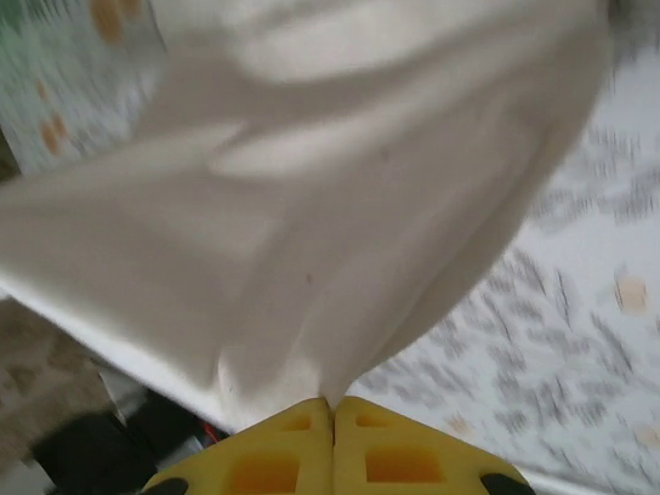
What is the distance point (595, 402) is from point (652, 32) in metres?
0.152

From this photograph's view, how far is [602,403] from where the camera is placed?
209mm

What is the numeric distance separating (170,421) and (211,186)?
35.0 centimetres

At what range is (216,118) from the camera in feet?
0.756

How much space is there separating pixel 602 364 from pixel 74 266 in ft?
0.723

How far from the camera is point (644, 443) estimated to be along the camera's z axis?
204 mm

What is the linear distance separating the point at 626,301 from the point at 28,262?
234 millimetres

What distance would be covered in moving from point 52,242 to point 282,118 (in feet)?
0.358

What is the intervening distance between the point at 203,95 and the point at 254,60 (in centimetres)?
3.3

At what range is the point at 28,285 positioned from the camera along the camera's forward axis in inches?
6.92

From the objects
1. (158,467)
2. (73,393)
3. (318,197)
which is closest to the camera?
(318,197)

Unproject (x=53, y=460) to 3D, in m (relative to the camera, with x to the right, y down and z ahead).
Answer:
(-0.241, 0.186, 0.410)

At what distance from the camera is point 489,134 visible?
0.538 feet

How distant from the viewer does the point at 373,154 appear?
7.35 inches

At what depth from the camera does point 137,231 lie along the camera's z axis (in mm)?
199

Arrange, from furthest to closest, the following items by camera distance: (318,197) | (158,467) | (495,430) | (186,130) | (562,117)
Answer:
(158,467)
(495,430)
(186,130)
(318,197)
(562,117)

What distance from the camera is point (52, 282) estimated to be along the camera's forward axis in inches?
6.94

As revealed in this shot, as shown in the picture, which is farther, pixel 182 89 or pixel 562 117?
pixel 182 89

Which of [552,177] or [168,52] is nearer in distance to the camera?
[552,177]

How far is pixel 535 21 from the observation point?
0.157 meters

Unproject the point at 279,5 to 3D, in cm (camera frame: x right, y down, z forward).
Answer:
(-2.4, -11.7, 22.6)

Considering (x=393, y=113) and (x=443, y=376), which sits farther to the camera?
(x=443, y=376)

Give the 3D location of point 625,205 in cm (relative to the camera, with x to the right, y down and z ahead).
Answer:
(10.7, -1.5, 17.1)
